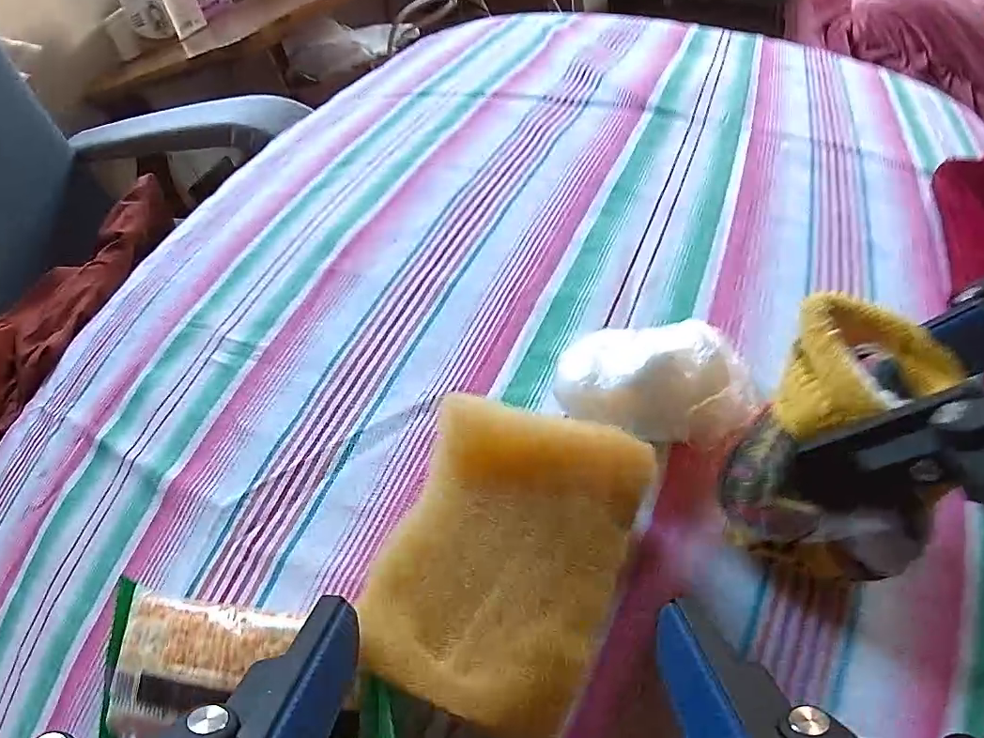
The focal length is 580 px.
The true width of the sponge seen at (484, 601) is 2.1 in.
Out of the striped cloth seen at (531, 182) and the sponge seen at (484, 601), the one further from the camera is the striped cloth.
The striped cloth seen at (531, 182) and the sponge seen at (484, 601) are 9.5 in apart.
